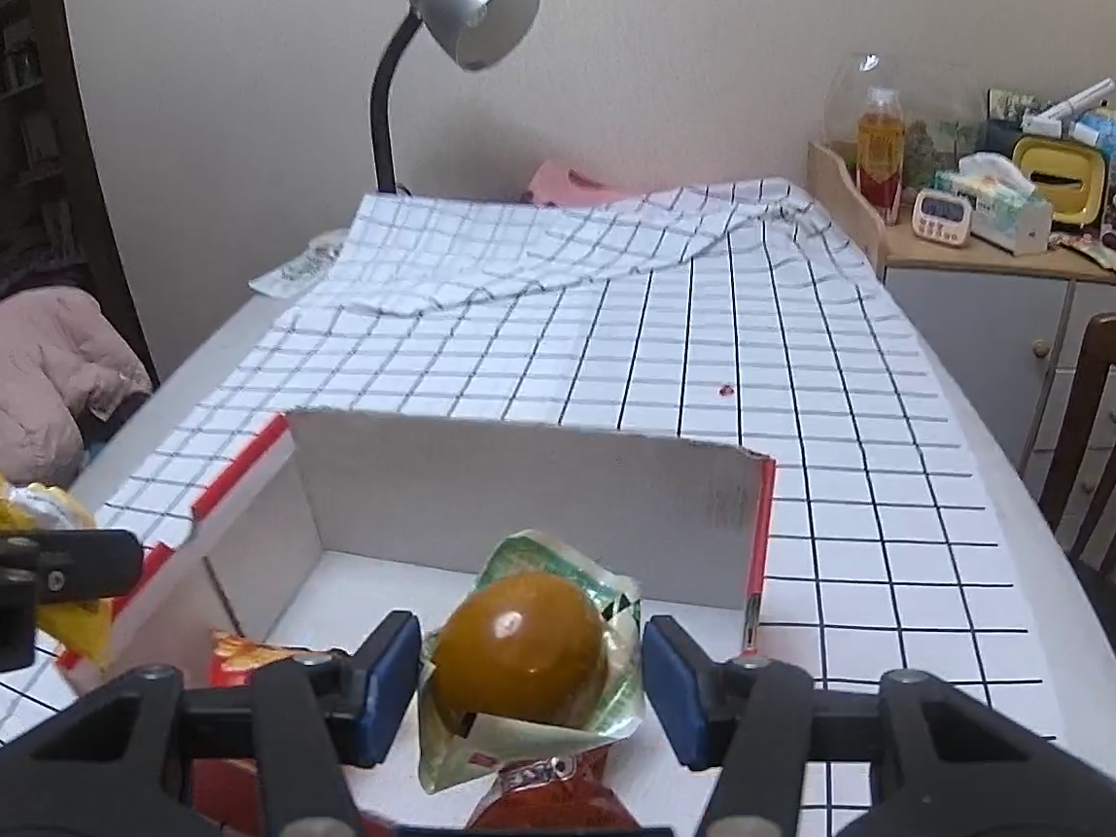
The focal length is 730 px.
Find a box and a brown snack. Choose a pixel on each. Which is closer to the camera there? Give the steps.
Box: at (341, 519), depth ≈ 45.0 cm
Brown snack: at (519, 650), depth ≈ 13.4 cm
Comparison: 13.4 < 45.0
Closer: brown snack
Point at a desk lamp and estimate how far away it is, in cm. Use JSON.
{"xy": [476, 10], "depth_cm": 70.4}
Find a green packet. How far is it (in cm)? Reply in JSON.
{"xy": [449, 760], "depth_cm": 13.6}
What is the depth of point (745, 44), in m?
0.937
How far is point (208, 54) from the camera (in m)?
1.002
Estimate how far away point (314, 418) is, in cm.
41.4
